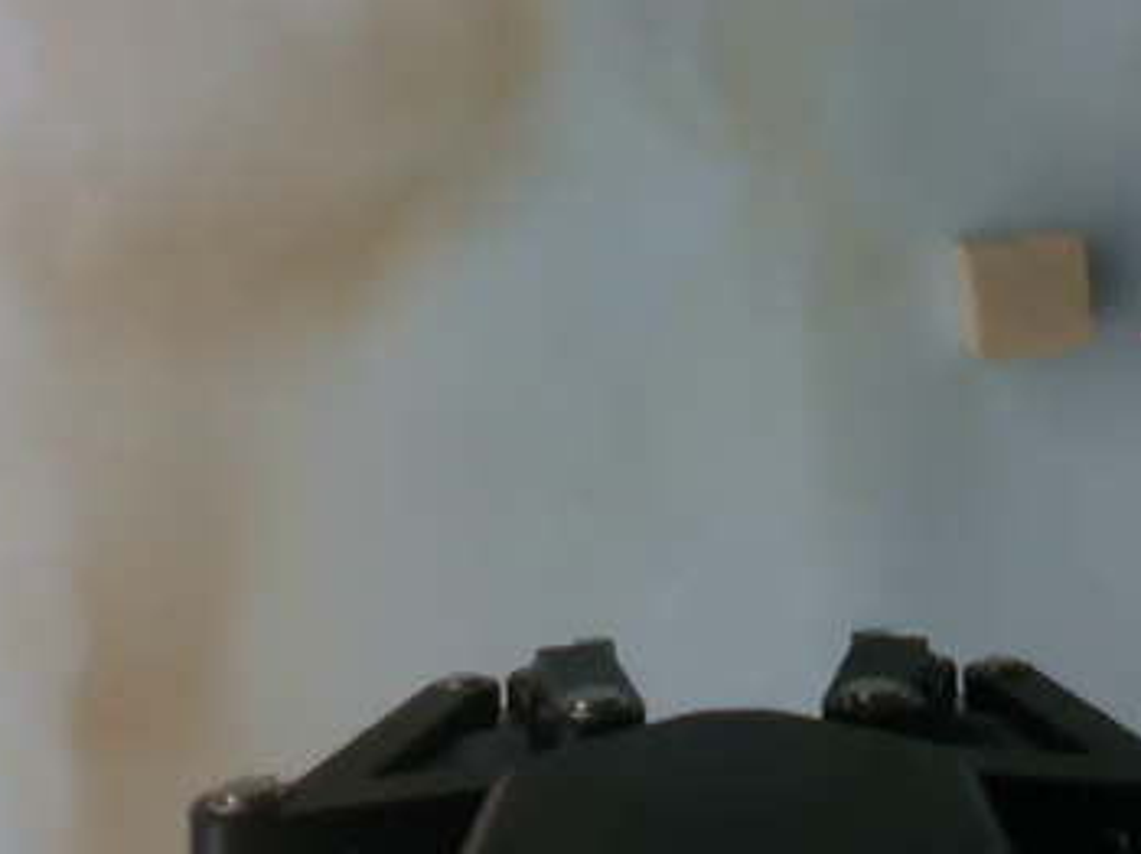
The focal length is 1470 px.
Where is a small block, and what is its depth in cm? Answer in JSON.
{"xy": [1028, 268], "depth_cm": 38.5}
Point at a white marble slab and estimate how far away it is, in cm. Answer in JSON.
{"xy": [405, 92], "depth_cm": 40.8}
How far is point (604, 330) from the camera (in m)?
0.413
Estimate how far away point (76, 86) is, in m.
0.407
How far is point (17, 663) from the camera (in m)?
0.417
